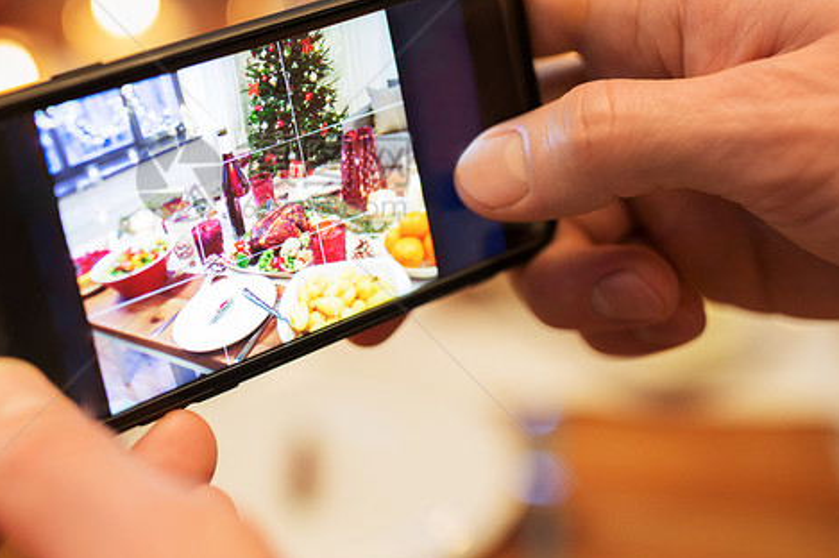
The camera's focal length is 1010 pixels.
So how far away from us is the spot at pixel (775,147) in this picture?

approximately 48.7 cm

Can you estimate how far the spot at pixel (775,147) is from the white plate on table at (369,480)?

approximately 39.0 cm

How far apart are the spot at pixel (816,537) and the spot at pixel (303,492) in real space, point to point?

approximately 35.4 cm

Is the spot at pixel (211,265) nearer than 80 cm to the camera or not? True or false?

true

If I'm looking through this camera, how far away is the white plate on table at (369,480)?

approximately 74.4 cm

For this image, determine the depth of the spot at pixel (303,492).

approximately 73.6 cm

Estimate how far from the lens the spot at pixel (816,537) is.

approximately 69.2 cm

